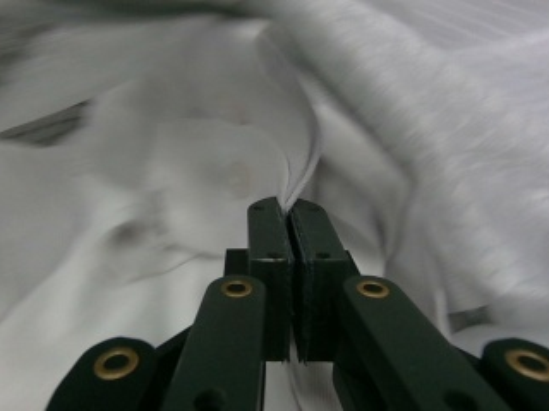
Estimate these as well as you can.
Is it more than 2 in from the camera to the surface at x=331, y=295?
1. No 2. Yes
2
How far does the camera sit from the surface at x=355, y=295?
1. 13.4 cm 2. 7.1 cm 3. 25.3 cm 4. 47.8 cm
2
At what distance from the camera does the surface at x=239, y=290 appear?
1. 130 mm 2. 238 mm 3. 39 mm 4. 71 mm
4
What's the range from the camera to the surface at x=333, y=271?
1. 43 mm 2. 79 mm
2
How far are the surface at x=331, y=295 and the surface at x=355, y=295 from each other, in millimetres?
9 mm
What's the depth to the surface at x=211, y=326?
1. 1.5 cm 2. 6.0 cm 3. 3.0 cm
2
